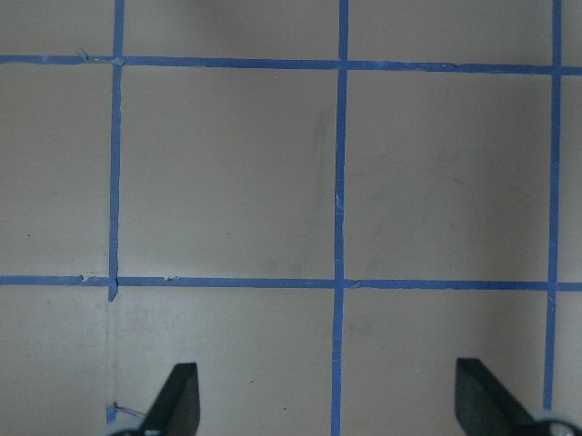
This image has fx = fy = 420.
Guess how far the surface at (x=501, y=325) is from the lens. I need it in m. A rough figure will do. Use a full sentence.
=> In camera coordinates, the surface at (x=501, y=325) has a depth of 0.47 m.
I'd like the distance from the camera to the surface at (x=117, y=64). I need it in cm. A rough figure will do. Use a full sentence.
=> In camera coordinates, the surface at (x=117, y=64) has a depth of 45 cm.
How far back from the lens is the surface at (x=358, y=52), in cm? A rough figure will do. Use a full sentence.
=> From the lens, the surface at (x=358, y=52) is about 46 cm away.
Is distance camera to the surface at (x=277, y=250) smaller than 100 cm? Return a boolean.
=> True
